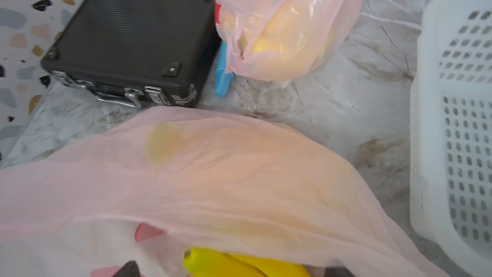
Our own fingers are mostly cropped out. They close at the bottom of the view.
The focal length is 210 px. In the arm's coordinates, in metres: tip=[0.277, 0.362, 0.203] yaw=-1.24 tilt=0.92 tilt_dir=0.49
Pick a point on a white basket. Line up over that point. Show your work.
White basket: at (475, 87)
Where the gripper would land: (264, 264)
Error right in the image ~ 0.271 m
Error up in the image ~ 0.186 m
Image right, in the arm's axes = (cos(yaw), sin(yaw)) = (cos(-1.24), sin(-1.24)) = (0.325, -0.946)
Image up, in the arm's axes = (-sin(yaw), cos(yaw)) = (0.946, 0.325)
Move = error right * image right + error up * image up = 0.271 * (0.325, -0.946) + 0.186 * (0.946, 0.325) = (0.264, -0.196) m
Goal = tip + move = (0.277, 0.362) + (0.264, -0.196) = (0.541, 0.166) m
Distance to move = sqrt(0.264**2 + (-0.196)**2) = 0.329 m
Lined up before moving (within 0.02 m)? 0.329 >= 0.02, so no
